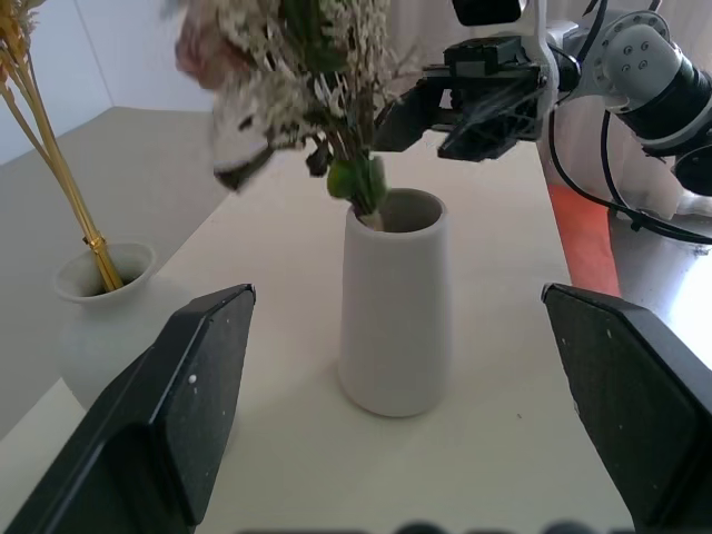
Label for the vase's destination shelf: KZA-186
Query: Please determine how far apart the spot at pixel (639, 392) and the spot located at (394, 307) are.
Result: 17.6 cm
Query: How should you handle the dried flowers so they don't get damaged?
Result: Grip the stems gently
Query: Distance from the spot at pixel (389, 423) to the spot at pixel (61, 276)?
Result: 20.7 cm
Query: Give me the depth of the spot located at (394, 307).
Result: 24.3 cm
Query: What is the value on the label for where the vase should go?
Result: KZA-186
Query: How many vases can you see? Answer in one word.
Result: Two
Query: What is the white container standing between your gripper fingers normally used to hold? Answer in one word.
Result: Flowers
